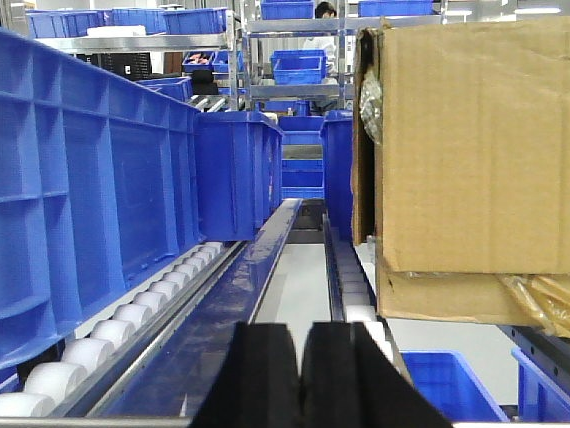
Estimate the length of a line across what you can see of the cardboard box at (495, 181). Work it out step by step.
Actual size ≈ 19.6 cm
Edges: (495, 22), (495, 324)
Size in the image = 324 - 22 = 302 px
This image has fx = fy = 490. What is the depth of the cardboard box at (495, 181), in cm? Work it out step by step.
Distance = focal length × actual size / size in the image = 490 × 19.6 / 302 = 31.8 cm
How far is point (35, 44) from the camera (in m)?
0.268
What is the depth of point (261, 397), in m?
0.083
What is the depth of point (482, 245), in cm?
32.1
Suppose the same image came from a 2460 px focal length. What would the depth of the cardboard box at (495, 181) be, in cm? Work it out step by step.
Distance = focal length × actual size / size in the image = 2460 × 19.6 / 302 = 159.7 cm
